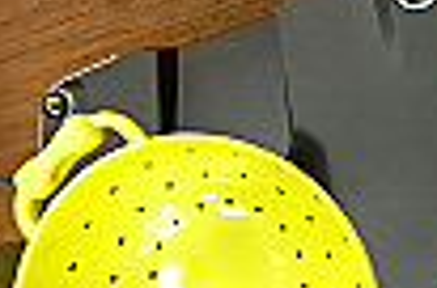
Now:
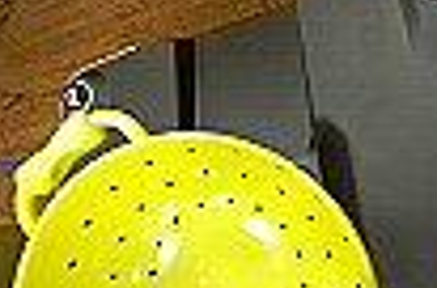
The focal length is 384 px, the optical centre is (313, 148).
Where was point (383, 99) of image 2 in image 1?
[360, 108]
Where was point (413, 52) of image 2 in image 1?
[389, 63]
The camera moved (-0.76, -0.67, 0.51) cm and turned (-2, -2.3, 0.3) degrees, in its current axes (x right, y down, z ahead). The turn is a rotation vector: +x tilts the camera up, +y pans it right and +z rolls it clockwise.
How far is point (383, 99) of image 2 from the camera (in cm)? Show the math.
Same point in image 1: (360, 108)
Lens distortion: small
Corrected for the turn = (360, 108) rotated by (2, 2.3, -0.3) degrees = (376, 94)
Disparity in x = 376 - 383 = -7 px, too small to triangulate
Depth ≈ 42.9 cm
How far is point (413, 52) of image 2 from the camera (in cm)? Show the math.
Same point in image 1: (389, 63)
Lens distortion: small
Corrected for the turn = (389, 63) rotated by (2, 2.3, -0.3) degrees = (405, 48)
Disparity in x = 405 - 413 = -8 px, too small to triangulate
Depth ≈ 42.8 cm
